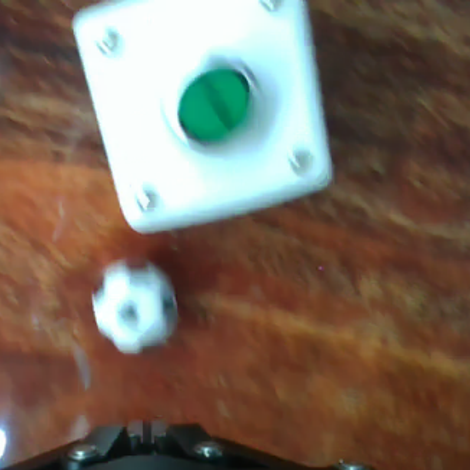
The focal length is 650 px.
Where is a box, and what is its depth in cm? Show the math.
Pixel: (201, 111)
Endpoints: (100, 122), (317, 86)
Size in the image = sqrt((317 - 100)**2 + (122 - 86)**2) = 220 px
Physical size ~ 6.6 cm
Depth = focal length * physical size / size in the image = 650 * 6.6 / 220 = 19.5 cm
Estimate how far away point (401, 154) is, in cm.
27.6
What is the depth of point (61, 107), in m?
0.26
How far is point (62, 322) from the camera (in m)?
0.29
